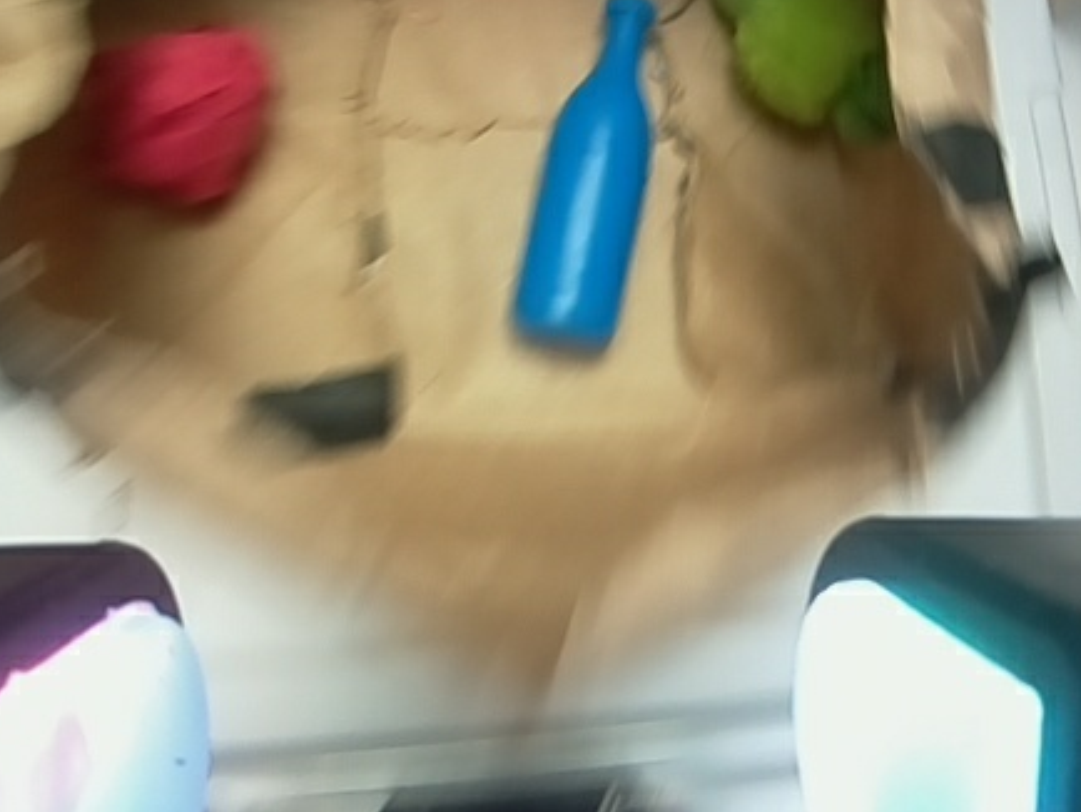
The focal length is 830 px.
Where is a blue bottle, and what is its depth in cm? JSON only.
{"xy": [599, 158], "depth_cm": 24.0}
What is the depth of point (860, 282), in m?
0.257
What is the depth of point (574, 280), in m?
0.234
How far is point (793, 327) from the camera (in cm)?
25.7
